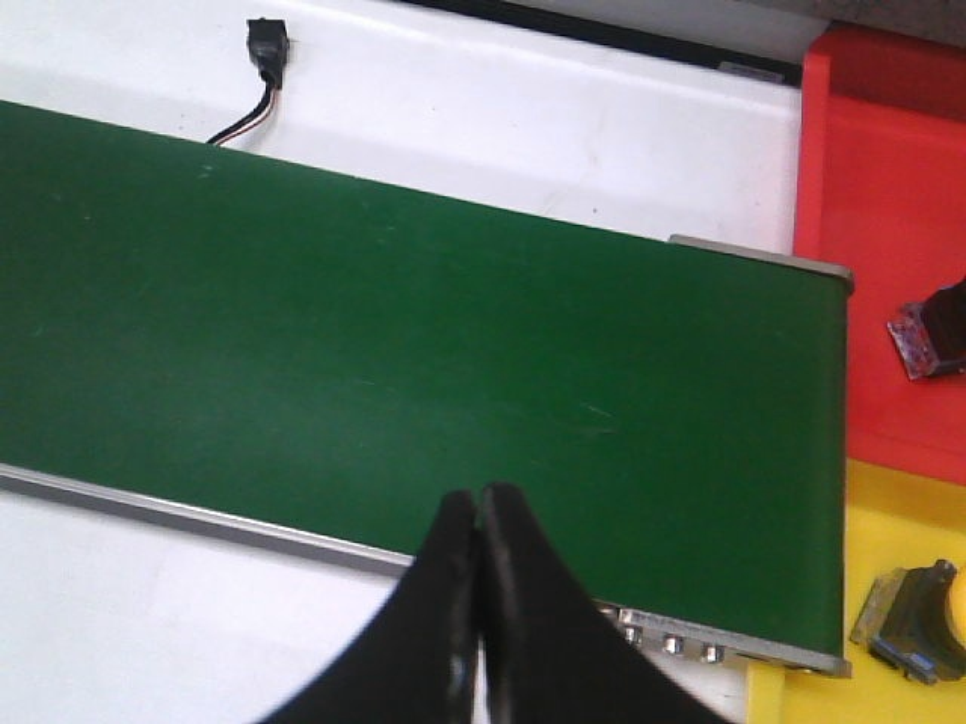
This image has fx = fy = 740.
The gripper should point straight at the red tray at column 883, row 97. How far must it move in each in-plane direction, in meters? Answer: right 0.228 metres; up 0.053 metres
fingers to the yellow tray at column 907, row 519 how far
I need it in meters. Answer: 0.294 metres
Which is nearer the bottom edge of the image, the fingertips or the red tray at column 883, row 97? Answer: the fingertips
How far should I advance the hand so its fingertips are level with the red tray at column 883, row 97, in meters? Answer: 0.359 metres
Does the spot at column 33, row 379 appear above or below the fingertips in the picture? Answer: above
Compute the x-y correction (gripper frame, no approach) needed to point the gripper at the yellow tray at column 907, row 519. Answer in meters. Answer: right 0.188 metres; down 0.121 metres
